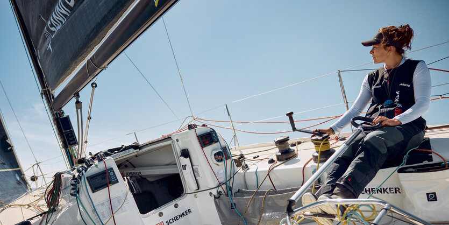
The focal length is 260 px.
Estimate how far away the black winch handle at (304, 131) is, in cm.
164.1
